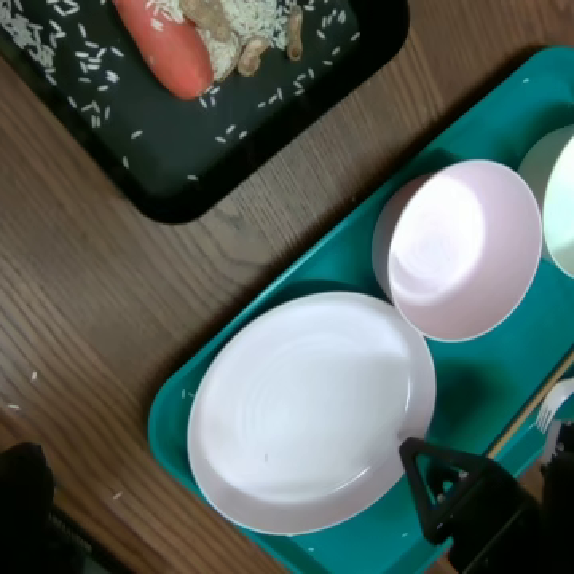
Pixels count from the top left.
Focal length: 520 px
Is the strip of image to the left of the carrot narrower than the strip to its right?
yes

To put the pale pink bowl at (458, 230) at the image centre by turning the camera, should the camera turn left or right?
right

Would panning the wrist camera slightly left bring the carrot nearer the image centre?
yes

